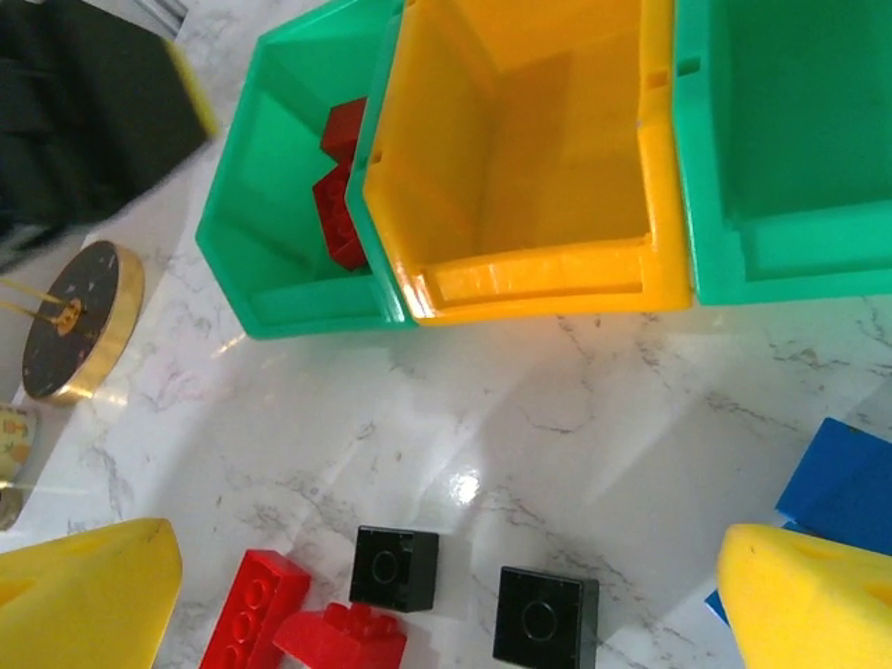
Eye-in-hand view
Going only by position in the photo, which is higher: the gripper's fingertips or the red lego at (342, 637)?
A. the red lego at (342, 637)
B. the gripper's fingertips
B

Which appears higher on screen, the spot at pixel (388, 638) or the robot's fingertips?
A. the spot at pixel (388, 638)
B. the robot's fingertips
B

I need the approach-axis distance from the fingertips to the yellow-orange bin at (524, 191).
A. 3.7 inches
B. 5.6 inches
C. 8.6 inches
C

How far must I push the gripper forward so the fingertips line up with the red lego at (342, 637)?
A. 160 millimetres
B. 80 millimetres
B

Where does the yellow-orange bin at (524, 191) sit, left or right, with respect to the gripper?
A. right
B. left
A

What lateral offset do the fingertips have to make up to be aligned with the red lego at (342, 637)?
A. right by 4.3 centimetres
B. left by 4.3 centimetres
B

